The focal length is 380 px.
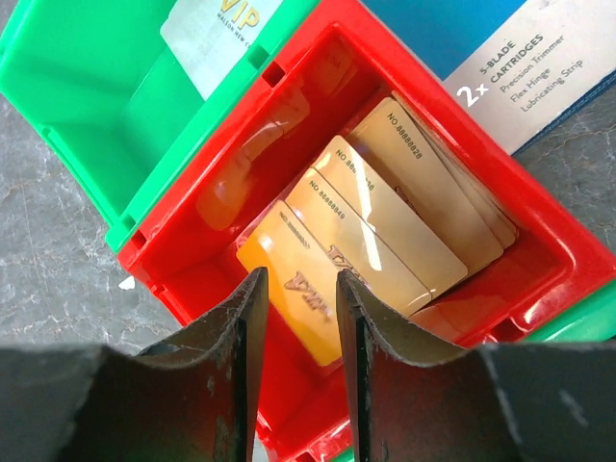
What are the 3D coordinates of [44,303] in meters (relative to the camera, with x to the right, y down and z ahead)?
(-0.221, 0.060, 0.315)

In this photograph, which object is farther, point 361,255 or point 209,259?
point 209,259

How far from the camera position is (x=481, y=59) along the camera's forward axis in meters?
0.15

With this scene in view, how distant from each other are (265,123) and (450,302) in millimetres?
105

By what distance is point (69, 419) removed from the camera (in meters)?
0.03

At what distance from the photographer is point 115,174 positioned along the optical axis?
232mm

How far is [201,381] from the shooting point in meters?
0.05

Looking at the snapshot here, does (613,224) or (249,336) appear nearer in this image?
(249,336)

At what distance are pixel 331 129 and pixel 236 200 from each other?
0.06 meters

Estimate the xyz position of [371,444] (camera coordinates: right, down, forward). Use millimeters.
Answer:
(13, 44, 78)

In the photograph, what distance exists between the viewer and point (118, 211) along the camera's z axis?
0.21 meters

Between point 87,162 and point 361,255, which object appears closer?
point 361,255

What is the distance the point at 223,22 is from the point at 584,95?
169 millimetres

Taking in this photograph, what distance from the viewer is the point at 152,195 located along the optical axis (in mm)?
156

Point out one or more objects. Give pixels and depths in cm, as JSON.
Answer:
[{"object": "VIP card", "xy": [217, 29], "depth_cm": 19.9}, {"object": "blue-and-white flat box", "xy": [520, 58], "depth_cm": 14.4}]

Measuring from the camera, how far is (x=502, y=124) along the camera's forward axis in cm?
14.8

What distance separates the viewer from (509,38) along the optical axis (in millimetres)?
145

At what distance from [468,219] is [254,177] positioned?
9.8cm
